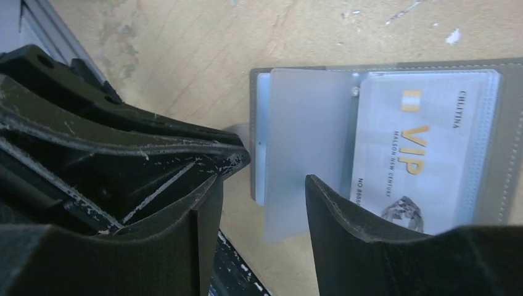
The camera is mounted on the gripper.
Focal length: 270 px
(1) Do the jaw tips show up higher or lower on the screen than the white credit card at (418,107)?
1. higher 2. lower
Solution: 2.
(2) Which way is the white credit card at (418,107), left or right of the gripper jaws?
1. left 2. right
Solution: 2.
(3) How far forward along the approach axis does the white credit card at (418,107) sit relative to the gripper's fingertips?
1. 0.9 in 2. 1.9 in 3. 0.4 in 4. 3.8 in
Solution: 1.
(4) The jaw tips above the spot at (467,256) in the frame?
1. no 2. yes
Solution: 2.
